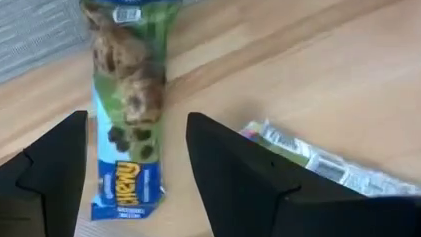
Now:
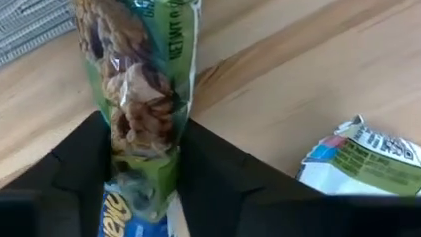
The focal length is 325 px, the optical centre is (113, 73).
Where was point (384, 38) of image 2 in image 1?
[281, 69]
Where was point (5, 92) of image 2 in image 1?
[33, 86]
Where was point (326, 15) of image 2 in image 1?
[244, 52]
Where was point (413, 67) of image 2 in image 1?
[301, 90]
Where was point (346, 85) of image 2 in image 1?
[260, 98]
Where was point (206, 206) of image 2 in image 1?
on the gripper
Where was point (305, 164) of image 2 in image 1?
hidden
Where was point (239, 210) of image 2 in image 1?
on the gripper
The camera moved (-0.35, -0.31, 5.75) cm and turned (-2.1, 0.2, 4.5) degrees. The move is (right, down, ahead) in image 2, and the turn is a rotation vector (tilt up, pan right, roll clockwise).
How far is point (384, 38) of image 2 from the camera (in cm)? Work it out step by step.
In image 1: (281, 69)
Lens distortion: too large to triangulate
Depth: about 10.0 cm
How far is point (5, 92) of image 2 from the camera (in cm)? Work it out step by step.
In image 1: (33, 86)
Lens distortion: small
With the camera's turn undone = (33, 86) rotated by (2.1, -0.2, -4.5) degrees = (33, 80)
Shift in x = 33 - 5 = 28 px
Pixels from centre = 33 - 113 = -80 px
Depth = (focal length * move right - pixels from centre * move ahead) / shift = (325 * (-0.35) - (-80) * 5.75) / 28 = (-113.75 - (-460)) / 28 = 346.25 / 28 = 12.4 cm
